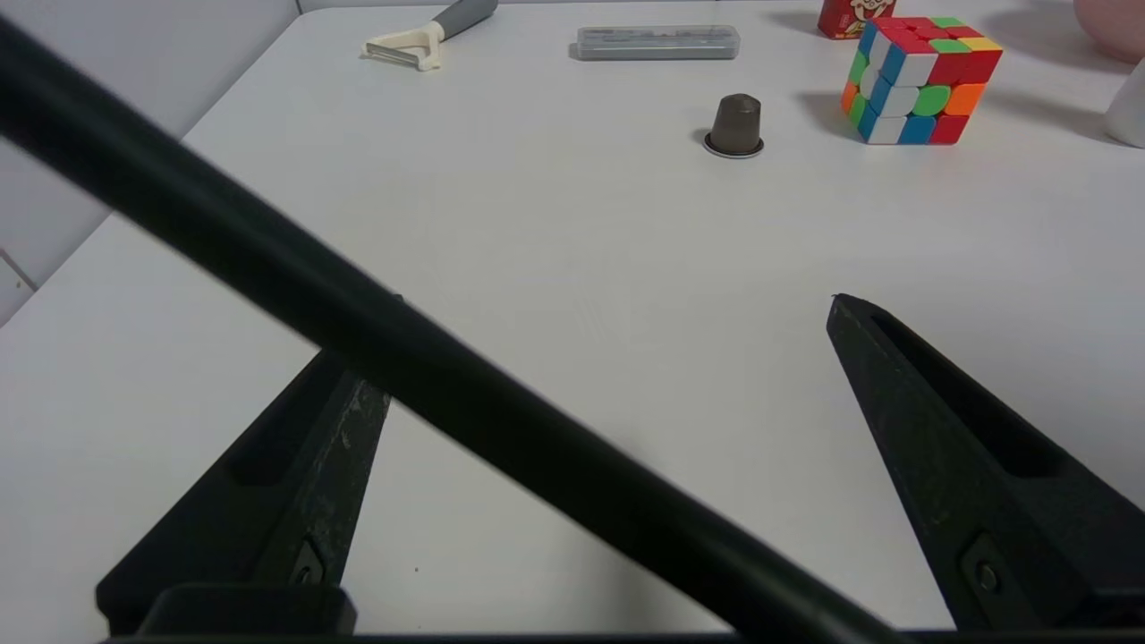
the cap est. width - 2.7 cm
